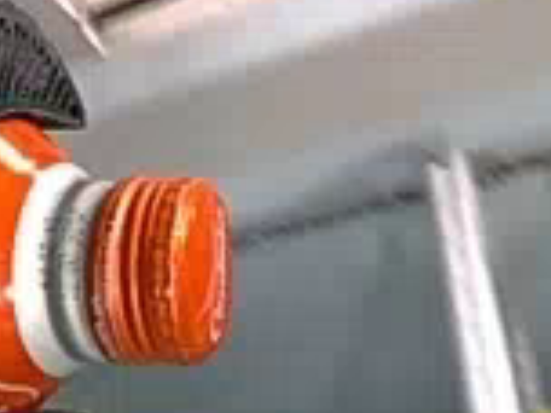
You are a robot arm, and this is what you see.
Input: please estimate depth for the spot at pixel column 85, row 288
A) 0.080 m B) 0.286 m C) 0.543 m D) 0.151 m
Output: D
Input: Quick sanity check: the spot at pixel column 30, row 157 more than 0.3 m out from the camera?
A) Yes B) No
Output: B
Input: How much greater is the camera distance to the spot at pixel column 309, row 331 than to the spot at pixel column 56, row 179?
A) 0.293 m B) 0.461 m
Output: A
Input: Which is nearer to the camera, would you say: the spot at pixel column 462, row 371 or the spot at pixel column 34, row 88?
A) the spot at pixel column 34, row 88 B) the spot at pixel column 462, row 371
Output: A
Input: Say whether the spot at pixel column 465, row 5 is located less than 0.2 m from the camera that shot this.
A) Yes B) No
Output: B
